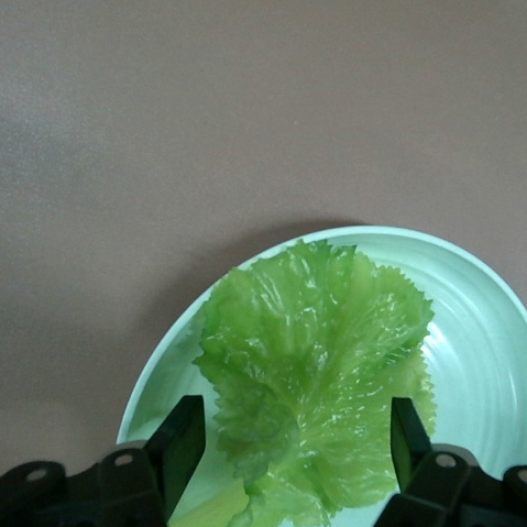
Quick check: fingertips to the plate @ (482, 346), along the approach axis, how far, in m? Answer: 0.04 m.
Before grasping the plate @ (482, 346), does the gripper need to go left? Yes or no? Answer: No.
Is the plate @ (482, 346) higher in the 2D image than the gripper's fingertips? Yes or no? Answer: Yes.
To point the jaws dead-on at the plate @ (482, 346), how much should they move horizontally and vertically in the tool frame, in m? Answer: 0.09 m to the right, 0.02 m up.
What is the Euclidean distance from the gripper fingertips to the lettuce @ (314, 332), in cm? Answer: 5 cm.
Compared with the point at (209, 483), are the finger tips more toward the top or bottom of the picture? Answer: Top.
